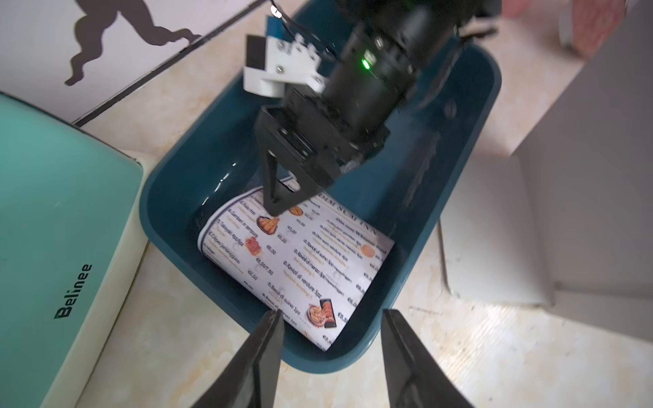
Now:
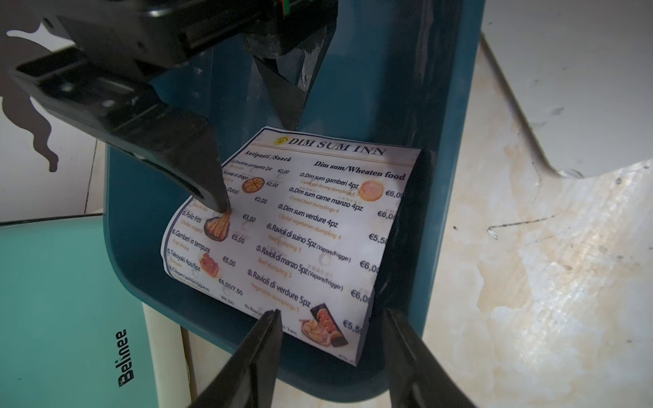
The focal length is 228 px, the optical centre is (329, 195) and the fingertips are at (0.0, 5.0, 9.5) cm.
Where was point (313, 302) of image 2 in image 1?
[323, 296]
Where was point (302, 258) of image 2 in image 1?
[323, 269]
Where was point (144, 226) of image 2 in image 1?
[177, 191]
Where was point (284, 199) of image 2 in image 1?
[316, 229]
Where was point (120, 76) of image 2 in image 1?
[303, 139]
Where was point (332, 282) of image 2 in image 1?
[338, 289]
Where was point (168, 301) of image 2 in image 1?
[181, 253]
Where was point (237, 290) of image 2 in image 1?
[269, 270]
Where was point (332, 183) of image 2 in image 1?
[346, 235]
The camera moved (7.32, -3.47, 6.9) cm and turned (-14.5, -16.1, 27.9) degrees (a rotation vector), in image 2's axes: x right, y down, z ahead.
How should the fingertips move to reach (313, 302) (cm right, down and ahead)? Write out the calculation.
In image 1: (323, 296)
Lens distortion: small
Without the rotation = (323, 296) rotated by (14.5, 16.1, -27.9) degrees = (419, 214)
Shift in x = 419 − 313 = 106 px
Pixels from centre = 419 − 329 = 90 px
Depth = (focal length × move right − pixels from centre × move ahead) ÷ shift = (228 × 7.32 − 90 × 6.9) ÷ 106 = (1668.96 − 621) ÷ 106 = 1047.96 ÷ 106 = 9.9 cm
Right of the camera ≈ -0.7 cm
Down from the camera ≈ 4.3 cm
From the fingertips = (right, down, depth) − fingertips = (-0.7, 4.3, 9.9) − (0.0, 5.0, 9.5) = (-0.7, -0.7, 0.4) cm
Between the fingers? maybe
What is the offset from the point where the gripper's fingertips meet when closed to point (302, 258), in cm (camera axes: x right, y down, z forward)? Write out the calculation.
In image 1: (323, 269)
Lens distortion: small
Without the rotation = (323, 269) rotated by (14.5, 16.1, -27.9) degrees = (407, 191)
Shift in x = 407 − 302 = 105 px
Pixels from centre = 407 − 329 = 78 px
Depth = (focal length × move right − pixels from centre × move ahead) ÷ shift = (228 × 7.32 − 78 × 6.9) ÷ 105 = (1668.96 − 538.2) ÷ 105 = 1130.76 ÷ 105 = 10.8 cm
Right of the camera ≈ -1.2 cm
Down from the camera ≈ 2.8 cm
From the fingertips = (right, down, depth) − fingertips = (-1.2, 2.8, 10.8) − (0.0, 5.0, 9.5) = (-1.2, -2.2, 1.3) cm
Between the fingers? no
